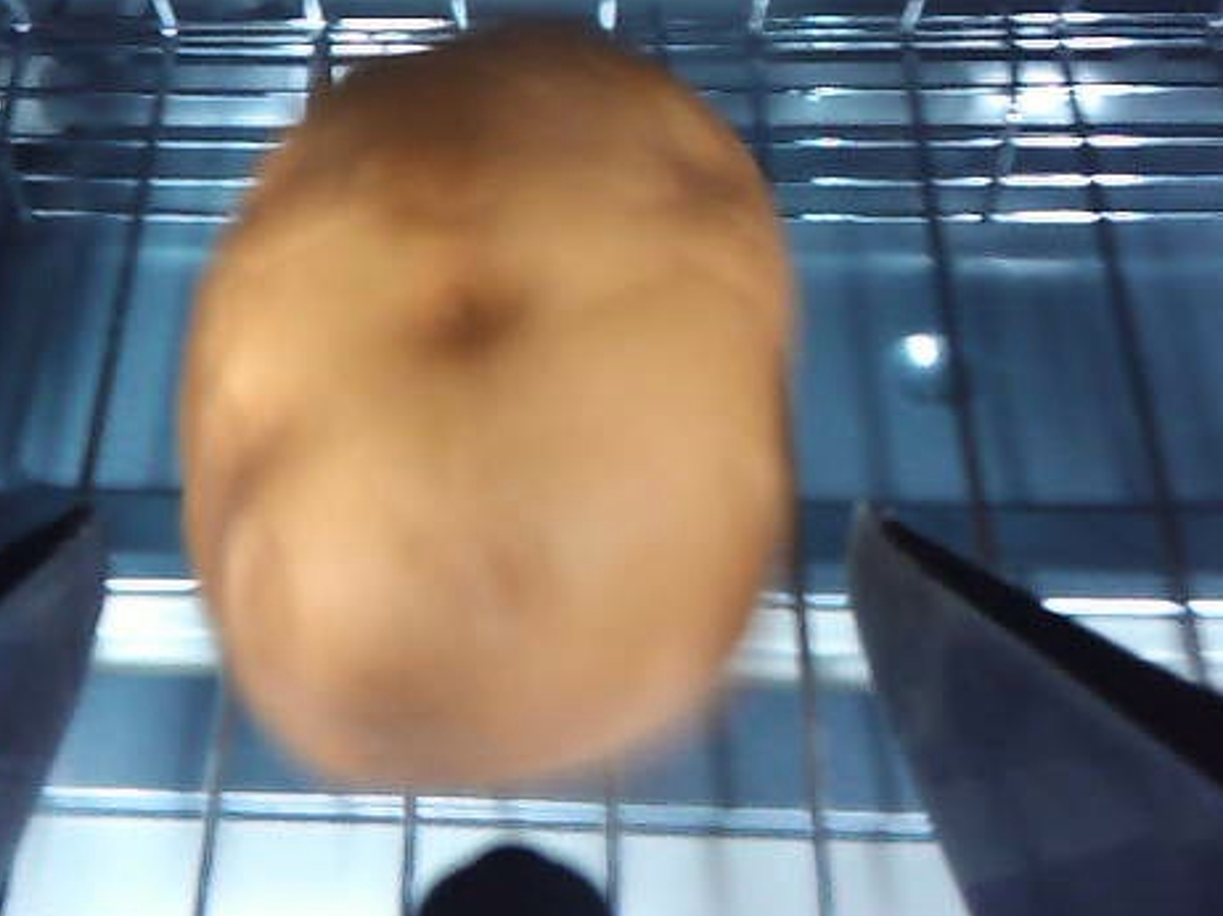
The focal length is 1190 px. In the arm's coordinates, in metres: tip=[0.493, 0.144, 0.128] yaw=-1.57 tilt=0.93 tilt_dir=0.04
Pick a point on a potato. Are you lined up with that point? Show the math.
Potato: pixel (493, 401)
Going straight down, the gripper lands at: (507, 592)
Error right in the picture: about -0.001 m
Error up in the picture: about 0.007 m
Picture right, in the arm's axes = (cos(yaw), sin(yaw)) = (cos(-1.57), sin(-1.57)) = (0.001, -1.000)
Picture up, in the arm's axes = (-sin(yaw), cos(yaw)) = (1.000, 0.001)
Move = error right * picture right + error up * picture up = -0.001 * (0.001, -1.000) + 0.007 * (1.000, 0.001) = (0.007, 0.001) m
New position = tip + move = (0.493, 0.144) + (0.007, 0.001) = (0.500, 0.145) m
Length of the move = sqrt(0.007^2 + 0.001^2) = 0.007 m
Lined up (within 0.02 m)? 0.007 < 0.02, so yes
